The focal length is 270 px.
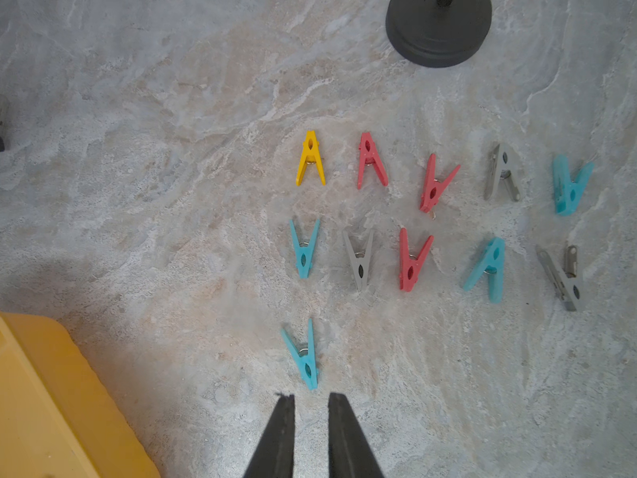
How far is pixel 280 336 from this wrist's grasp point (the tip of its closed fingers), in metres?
0.164

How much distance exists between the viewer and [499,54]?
314 millimetres

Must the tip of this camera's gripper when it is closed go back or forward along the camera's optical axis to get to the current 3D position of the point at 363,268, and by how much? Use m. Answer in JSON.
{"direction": "forward", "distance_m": 0.158}

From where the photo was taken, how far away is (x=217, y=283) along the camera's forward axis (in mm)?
264

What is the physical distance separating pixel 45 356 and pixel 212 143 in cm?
23.4

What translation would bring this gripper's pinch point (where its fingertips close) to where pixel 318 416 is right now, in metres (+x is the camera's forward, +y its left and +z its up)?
(0.140, -0.002, -0.093)

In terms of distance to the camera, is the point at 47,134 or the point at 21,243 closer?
the point at 21,243

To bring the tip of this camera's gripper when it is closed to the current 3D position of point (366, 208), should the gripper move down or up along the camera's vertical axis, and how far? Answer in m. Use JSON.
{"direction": "up", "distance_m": 0.084}

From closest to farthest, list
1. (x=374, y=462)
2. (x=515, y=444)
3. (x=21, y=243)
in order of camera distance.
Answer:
1. (x=374, y=462)
2. (x=515, y=444)
3. (x=21, y=243)

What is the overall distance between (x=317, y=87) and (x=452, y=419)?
0.338m

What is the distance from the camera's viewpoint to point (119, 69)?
1.090 ft

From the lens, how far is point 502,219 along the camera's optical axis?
0.883ft

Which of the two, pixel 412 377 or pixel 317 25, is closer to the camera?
pixel 412 377

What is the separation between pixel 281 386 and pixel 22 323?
0.224m

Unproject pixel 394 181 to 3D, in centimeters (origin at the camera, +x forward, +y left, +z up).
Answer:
(28.3, -7.8, 5.5)

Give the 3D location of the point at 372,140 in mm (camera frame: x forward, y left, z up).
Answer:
(281, -55, 93)

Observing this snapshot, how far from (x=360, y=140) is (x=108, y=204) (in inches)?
11.06

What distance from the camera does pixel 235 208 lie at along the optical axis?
0.282 m

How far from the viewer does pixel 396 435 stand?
22.7 cm

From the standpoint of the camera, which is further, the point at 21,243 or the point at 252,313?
the point at 21,243

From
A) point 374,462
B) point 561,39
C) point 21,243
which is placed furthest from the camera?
point 561,39

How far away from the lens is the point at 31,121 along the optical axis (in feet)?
1.052

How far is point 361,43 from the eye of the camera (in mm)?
325

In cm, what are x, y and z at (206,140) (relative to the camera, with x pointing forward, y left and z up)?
(30.3, 12.6, 10.3)

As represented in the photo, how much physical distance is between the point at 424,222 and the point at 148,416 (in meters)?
0.314

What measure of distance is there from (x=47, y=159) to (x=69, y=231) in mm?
93

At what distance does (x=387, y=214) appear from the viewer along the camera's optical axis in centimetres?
27.4
